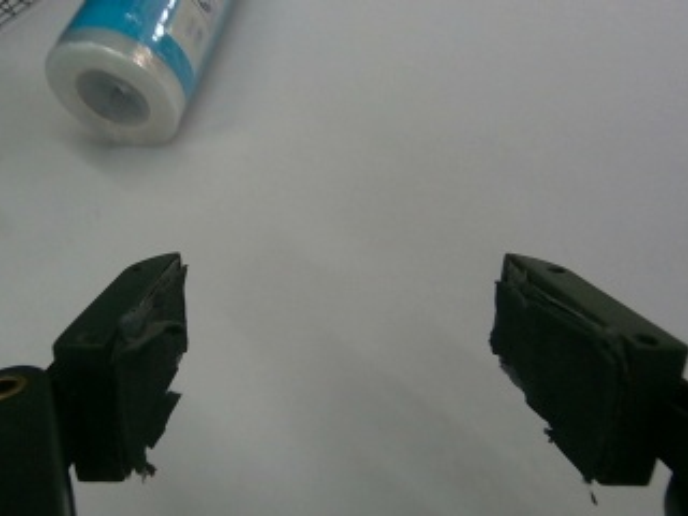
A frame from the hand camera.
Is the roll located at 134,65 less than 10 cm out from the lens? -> No.
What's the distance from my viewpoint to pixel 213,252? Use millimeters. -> 196 mm.
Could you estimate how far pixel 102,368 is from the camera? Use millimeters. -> 64 mm.
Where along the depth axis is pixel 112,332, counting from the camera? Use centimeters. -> 6.7 cm.
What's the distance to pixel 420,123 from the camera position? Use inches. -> 8.7 in.
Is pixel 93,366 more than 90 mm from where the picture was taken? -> No.
